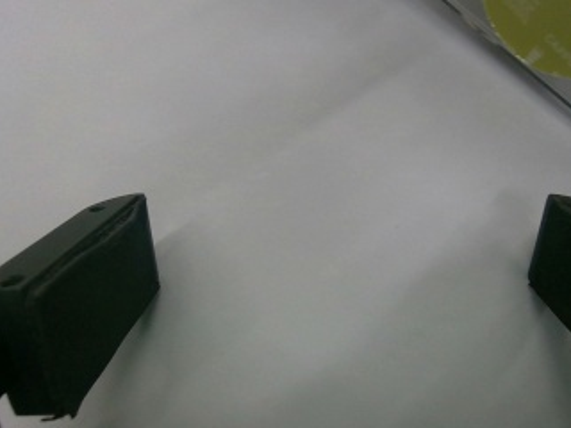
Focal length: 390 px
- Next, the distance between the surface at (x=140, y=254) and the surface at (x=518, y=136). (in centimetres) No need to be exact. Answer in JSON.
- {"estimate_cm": 11}
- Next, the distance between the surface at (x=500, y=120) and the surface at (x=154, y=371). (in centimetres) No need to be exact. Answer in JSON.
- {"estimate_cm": 12}
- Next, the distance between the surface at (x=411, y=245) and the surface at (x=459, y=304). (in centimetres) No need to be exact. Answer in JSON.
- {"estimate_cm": 2}
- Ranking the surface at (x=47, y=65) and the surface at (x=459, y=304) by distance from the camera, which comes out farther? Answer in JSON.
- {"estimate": "surface at (x=47, y=65)"}
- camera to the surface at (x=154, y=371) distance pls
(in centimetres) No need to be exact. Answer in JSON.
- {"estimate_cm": 9}
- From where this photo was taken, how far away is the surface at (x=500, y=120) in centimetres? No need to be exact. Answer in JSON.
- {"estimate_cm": 11}
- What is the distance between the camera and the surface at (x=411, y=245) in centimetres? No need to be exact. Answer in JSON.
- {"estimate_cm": 10}
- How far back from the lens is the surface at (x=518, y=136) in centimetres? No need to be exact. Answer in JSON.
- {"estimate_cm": 11}
